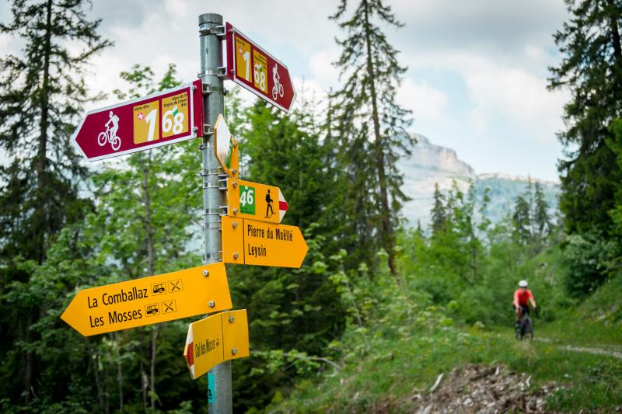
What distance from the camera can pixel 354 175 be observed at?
2828 cm

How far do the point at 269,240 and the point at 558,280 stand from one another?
29632 mm

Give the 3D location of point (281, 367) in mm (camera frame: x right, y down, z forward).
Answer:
(-823, 4520, 17094)

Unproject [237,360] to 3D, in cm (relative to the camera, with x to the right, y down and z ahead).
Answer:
(-191, 398, 1574)

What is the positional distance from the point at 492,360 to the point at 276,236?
25.5 ft

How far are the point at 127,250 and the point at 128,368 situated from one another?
338 centimetres

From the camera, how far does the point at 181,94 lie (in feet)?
11.8

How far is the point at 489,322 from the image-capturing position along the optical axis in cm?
2439

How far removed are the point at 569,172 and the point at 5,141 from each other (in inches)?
883

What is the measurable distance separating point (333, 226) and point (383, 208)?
8.87m

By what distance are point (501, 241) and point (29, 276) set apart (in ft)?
67.9

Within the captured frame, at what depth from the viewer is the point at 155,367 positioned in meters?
16.3

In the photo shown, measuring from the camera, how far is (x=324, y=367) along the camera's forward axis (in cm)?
1600

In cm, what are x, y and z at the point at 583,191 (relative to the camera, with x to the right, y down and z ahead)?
(1162, -66, 2583)

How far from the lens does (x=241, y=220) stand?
3.54 metres

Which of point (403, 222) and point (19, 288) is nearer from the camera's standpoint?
point (19, 288)

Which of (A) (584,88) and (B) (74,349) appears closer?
(B) (74,349)

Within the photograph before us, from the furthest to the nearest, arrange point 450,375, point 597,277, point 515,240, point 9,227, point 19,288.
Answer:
point 515,240 > point 597,277 > point 9,227 > point 19,288 > point 450,375

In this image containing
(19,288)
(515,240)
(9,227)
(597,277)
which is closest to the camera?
(19,288)

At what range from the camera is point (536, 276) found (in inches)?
1134

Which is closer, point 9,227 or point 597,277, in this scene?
point 9,227

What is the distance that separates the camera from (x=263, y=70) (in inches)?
159

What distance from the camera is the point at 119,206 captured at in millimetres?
15773
